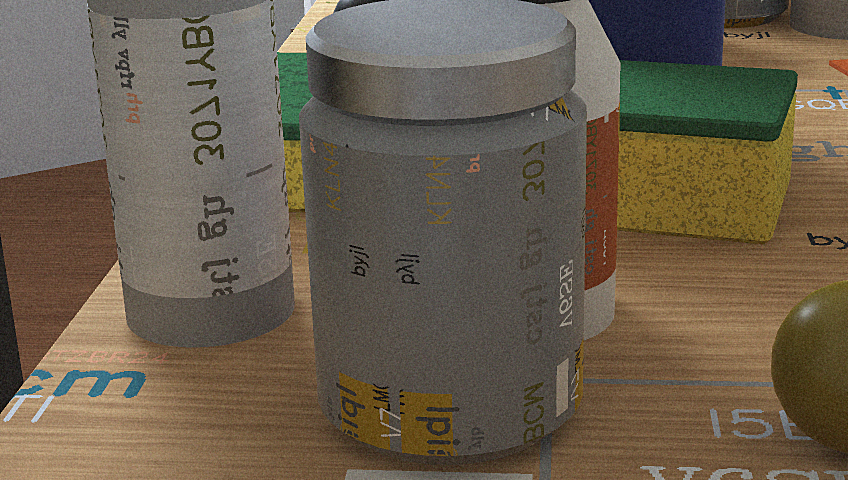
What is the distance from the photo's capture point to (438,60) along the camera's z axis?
284mm

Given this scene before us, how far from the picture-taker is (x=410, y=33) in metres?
0.303

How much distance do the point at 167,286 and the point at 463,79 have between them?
5.10 inches

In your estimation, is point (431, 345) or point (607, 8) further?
point (607, 8)

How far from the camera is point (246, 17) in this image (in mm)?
358

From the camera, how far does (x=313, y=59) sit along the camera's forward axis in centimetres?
30.2

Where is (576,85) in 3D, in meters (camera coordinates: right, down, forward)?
(0.039, -0.039, 0.352)

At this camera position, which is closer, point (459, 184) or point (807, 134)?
point (459, 184)

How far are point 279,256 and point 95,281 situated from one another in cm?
242.9

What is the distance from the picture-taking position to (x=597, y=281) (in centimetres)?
37.7

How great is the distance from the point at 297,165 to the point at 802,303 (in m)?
0.203

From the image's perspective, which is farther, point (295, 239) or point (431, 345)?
point (295, 239)

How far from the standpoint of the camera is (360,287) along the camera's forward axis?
0.306 metres

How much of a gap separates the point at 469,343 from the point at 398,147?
0.154 feet

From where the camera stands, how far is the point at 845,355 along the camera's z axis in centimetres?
30.2

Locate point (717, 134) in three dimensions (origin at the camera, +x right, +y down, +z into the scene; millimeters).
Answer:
(90, -32, 429)

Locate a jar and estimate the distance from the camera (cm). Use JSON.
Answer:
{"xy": [445, 225], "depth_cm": 29.4}

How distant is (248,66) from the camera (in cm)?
36.3
